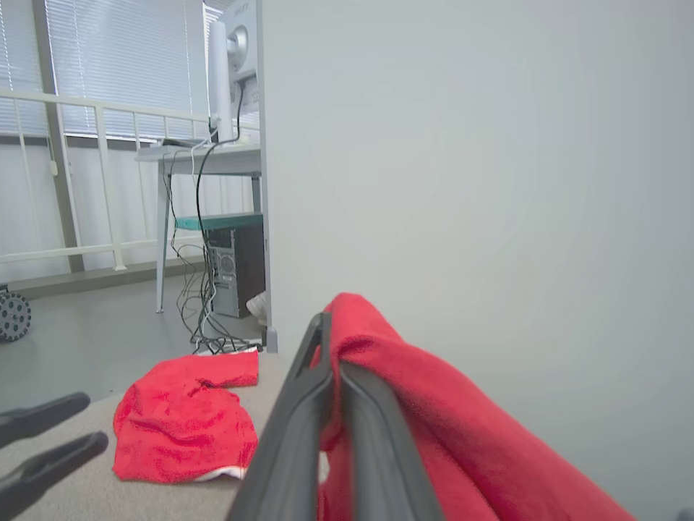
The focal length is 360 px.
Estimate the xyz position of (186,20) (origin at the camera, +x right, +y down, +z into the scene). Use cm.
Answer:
(-98.2, -146.0, 221.0)

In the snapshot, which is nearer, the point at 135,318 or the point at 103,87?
the point at 135,318

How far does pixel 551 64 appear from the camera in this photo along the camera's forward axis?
0.519 m

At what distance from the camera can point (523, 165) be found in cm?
55.5

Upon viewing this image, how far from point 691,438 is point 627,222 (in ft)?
0.969

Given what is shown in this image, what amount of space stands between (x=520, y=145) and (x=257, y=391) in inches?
20.79

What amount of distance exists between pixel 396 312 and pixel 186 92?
219.3 cm

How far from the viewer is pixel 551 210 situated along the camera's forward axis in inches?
21.11

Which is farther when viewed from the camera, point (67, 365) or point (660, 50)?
point (67, 365)

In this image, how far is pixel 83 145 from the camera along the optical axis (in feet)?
6.175

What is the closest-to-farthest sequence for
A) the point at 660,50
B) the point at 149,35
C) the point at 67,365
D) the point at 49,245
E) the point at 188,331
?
the point at 660,50
the point at 67,365
the point at 188,331
the point at 49,245
the point at 149,35

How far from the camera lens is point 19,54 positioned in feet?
5.556

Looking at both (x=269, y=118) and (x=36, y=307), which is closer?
(x=269, y=118)

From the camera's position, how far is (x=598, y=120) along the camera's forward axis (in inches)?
19.36

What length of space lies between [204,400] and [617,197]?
0.581m

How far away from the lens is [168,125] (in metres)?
2.178

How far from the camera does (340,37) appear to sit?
73.9 centimetres

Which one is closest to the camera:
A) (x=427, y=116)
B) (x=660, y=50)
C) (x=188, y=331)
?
(x=660, y=50)

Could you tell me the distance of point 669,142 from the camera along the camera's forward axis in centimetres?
44.7

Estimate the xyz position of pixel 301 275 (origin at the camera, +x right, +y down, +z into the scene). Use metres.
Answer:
(-0.116, 0.038, 0.901)

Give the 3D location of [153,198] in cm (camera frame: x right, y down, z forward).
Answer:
(-116.1, -37.1, 211.4)

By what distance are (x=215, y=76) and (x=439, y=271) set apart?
934 mm

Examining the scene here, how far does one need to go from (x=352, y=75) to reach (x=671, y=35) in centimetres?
49.0
